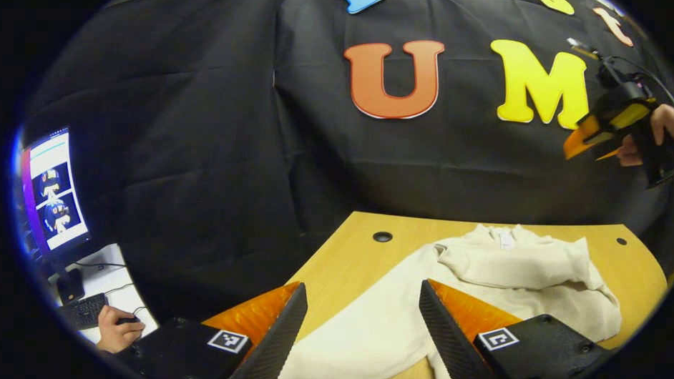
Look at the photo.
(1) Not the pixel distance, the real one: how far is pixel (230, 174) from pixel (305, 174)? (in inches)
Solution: About 10.7 inches.
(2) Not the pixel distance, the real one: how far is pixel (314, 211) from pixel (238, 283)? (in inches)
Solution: About 17.9 inches.
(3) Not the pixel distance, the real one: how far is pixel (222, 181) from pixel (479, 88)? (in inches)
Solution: About 33.0 inches.
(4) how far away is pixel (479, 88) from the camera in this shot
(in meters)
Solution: About 0.478 meters.
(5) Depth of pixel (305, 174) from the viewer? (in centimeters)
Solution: About 82.9 centimeters.
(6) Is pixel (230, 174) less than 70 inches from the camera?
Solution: Yes.
